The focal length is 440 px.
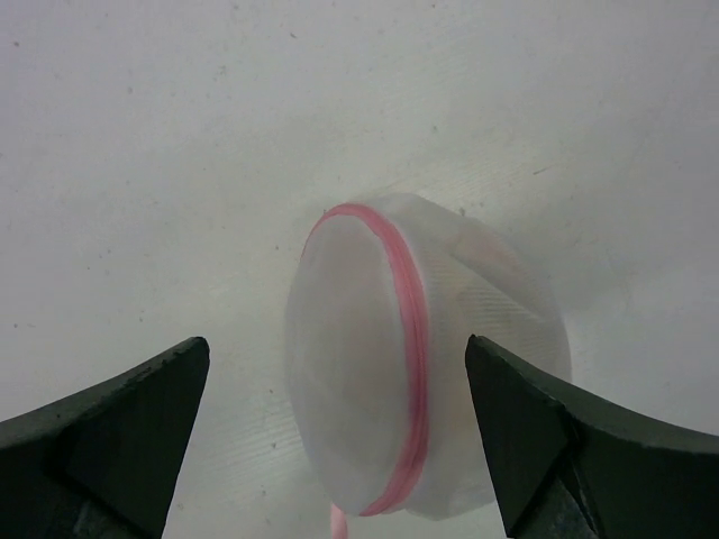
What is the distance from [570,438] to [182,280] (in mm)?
306

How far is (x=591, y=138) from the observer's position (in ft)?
1.026

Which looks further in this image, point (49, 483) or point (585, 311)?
point (585, 311)

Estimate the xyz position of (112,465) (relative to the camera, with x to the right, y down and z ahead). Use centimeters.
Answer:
(-5.3, 4.0, 8.9)

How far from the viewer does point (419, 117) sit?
32.0 cm

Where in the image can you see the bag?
(360, 416)

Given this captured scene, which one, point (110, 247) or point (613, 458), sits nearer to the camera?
point (613, 458)

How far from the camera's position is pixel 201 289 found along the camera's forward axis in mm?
328

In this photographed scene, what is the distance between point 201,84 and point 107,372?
231 mm

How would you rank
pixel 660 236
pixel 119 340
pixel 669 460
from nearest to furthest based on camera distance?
pixel 669 460 → pixel 660 236 → pixel 119 340

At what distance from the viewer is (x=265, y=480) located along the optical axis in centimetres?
32.3

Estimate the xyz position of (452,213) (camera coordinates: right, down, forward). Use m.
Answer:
(0.061, -0.043, 0.315)

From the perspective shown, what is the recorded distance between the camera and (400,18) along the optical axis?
323mm

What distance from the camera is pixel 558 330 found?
30.1cm

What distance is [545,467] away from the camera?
0.089m

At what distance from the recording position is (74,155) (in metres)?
0.336

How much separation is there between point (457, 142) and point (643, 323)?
0.609ft

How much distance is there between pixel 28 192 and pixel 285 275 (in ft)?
0.705
